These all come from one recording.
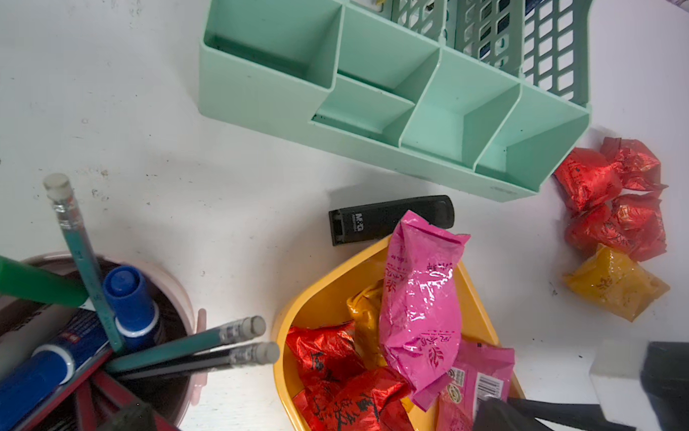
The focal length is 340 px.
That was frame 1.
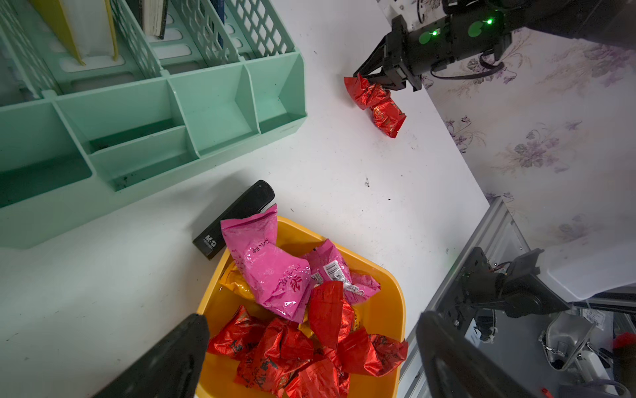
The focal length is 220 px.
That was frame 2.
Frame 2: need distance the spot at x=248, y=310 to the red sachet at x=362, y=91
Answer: About 375 millimeters.
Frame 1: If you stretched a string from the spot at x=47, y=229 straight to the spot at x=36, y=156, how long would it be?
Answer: About 49 millimeters.
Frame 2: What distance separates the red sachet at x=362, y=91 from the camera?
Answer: About 406 millimeters.
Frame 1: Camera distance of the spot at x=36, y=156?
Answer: About 222 millimeters.
